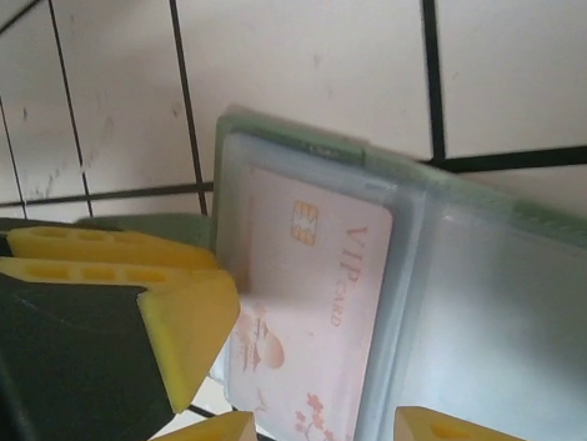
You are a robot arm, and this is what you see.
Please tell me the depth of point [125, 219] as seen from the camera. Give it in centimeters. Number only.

24

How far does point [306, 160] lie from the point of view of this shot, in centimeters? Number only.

14

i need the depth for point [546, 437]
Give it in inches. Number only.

4

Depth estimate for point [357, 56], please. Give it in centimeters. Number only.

13

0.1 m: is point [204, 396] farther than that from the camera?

yes

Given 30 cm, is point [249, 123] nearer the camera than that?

yes

